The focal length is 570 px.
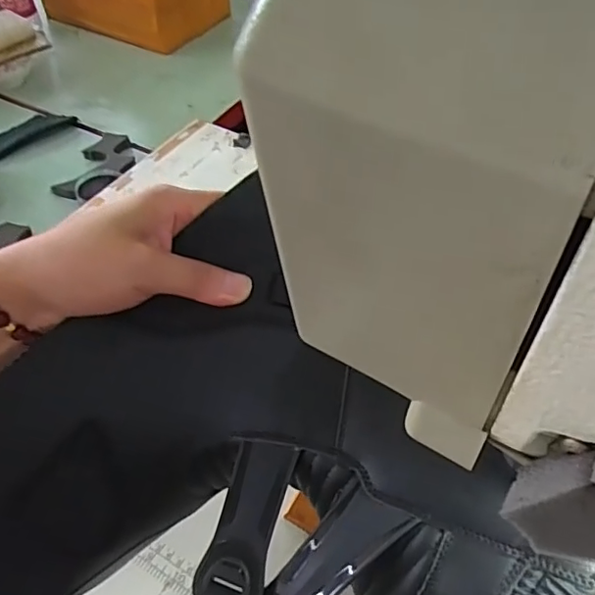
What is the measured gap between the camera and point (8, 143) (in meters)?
0.875

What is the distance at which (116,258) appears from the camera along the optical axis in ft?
0.920

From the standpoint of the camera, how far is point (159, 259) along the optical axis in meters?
0.291

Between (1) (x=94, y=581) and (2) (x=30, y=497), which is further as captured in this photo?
(1) (x=94, y=581)

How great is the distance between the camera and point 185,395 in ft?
1.026

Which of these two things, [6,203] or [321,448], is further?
[6,203]

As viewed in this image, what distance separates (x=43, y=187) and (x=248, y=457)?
0.686 metres

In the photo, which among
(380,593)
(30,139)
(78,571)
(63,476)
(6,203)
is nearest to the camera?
(380,593)

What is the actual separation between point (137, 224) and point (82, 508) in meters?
0.157

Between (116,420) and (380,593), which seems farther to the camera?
(116,420)

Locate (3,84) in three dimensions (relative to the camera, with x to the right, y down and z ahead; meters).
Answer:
(-0.472, -0.340, 0.971)

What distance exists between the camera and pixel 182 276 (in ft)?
0.973

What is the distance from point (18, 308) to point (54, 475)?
0.295 ft

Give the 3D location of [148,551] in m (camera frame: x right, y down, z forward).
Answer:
(-0.112, 0.192, 0.427)

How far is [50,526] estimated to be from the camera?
0.310 metres

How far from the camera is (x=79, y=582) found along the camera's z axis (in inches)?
13.50

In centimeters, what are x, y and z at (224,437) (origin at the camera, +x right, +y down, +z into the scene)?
(-3.9, 7.6, 30.6)

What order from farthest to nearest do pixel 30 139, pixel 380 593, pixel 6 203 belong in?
pixel 30 139 > pixel 6 203 > pixel 380 593

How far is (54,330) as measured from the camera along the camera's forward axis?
0.980ft

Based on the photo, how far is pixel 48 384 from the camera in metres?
0.300

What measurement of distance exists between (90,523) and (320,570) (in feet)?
0.441

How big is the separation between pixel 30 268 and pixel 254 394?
0.407ft

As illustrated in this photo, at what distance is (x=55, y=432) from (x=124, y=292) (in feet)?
0.279
